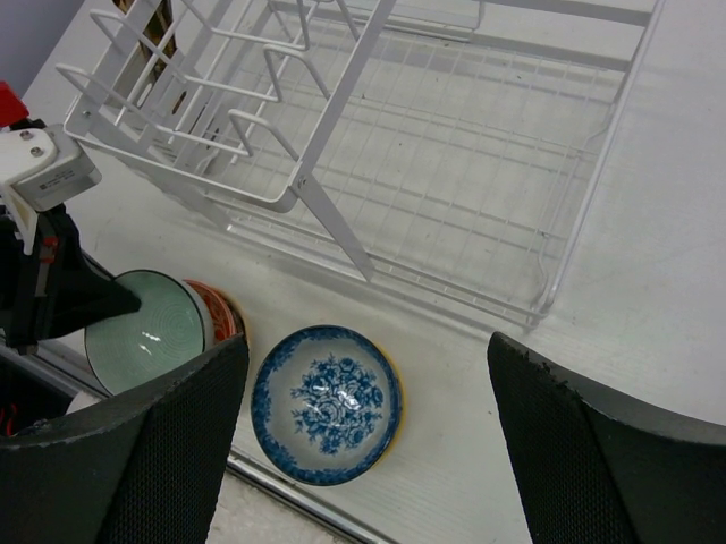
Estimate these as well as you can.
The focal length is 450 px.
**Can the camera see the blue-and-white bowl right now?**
yes

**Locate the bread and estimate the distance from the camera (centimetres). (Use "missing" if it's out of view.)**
missing

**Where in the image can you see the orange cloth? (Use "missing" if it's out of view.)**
missing

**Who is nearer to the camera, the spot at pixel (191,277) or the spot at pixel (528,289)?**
the spot at pixel (528,289)

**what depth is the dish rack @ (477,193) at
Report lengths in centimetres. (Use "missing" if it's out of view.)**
approximately 45.1 cm

